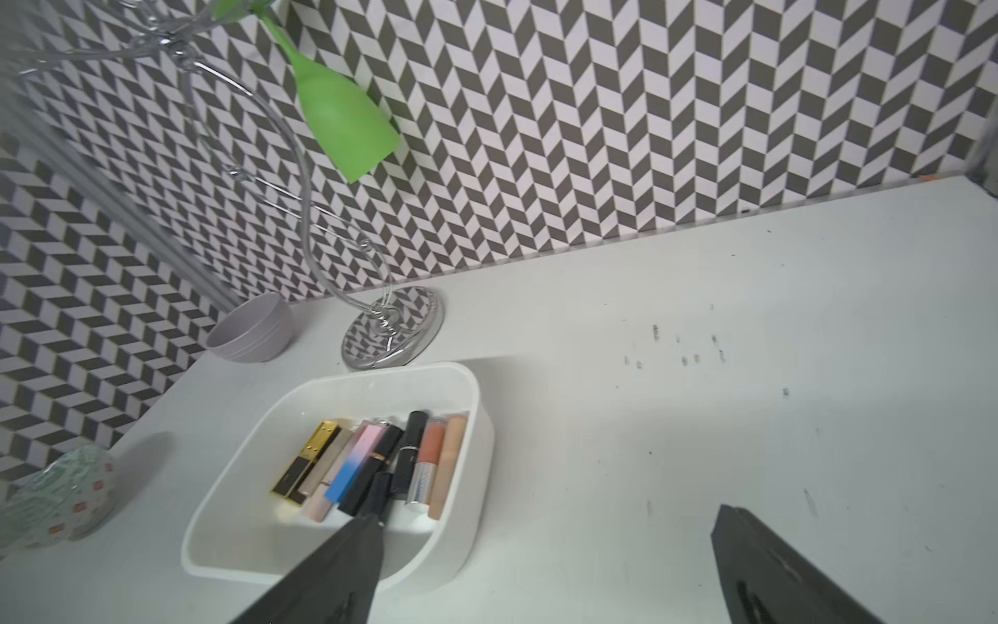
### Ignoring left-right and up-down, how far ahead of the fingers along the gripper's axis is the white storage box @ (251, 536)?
13.9 cm

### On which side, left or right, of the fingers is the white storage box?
left

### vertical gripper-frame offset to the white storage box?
down: 21.1 cm

